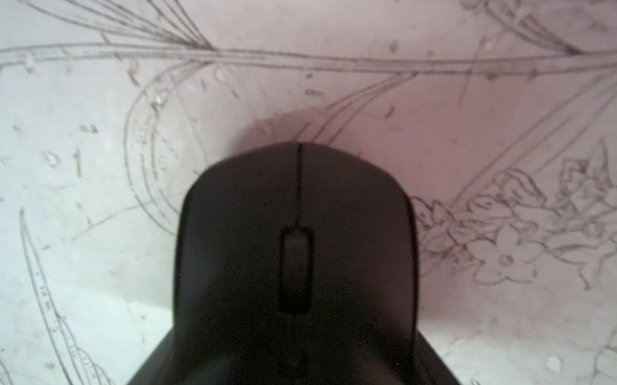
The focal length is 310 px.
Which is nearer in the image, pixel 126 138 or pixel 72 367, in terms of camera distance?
pixel 126 138

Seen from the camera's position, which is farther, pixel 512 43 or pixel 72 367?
pixel 72 367

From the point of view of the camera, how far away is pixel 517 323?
0.352 ft

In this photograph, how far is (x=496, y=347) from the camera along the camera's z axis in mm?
112

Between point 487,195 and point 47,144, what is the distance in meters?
0.117

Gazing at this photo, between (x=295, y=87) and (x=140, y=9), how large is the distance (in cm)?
3.8

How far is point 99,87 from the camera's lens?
0.236ft

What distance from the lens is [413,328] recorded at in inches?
2.95

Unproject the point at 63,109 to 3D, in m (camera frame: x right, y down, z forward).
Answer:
(-0.062, -0.020, 0.074)

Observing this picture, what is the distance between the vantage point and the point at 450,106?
0.075 meters

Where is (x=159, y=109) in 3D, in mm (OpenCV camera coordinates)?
(-37, -19, 75)

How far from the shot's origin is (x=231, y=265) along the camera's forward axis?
6.7 cm

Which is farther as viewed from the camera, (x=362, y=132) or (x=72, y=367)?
(x=72, y=367)

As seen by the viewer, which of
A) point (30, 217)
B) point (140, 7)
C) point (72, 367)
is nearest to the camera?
point (140, 7)

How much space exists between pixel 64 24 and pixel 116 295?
7.7 centimetres

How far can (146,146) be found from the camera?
0.259 ft

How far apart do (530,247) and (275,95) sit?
8.1cm

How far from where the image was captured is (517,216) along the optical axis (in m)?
0.089

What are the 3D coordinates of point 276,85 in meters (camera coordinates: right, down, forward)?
(-0.008, -0.024, 0.072)

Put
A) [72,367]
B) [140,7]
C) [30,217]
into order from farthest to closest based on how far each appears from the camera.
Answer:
[72,367] > [30,217] > [140,7]

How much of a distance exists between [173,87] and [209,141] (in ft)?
0.049

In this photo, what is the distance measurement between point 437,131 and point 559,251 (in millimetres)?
51

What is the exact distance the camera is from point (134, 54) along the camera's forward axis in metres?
0.069
